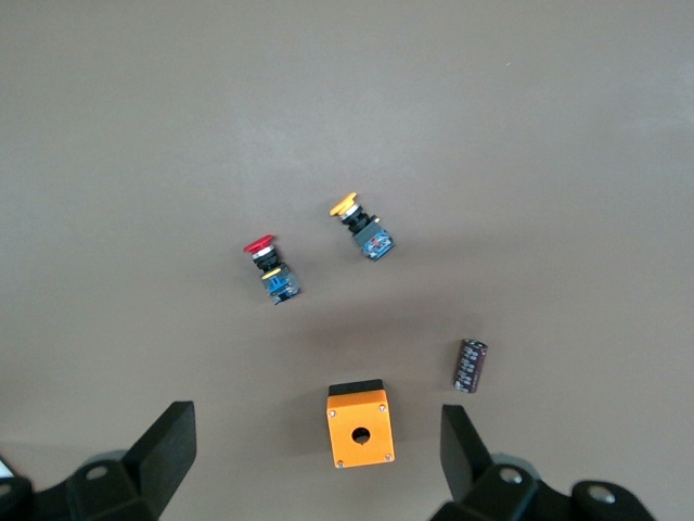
**Compute the depth of pixel column 619, row 218 in camera coordinates. I need it in m.**
0.515 m.

**Range to pixel column 133, row 337 (m)?**
0.531 m.

**How far is pixel column 115, row 483 from me, looking through this camera (m)?**
0.103 m.

**How far off is pixel column 619, row 218 from pixel column 455, row 24 (m)?**
0.307 m.

**Which is further off, pixel column 432, row 487 or pixel column 455, row 24?**
Pixel column 432, row 487.

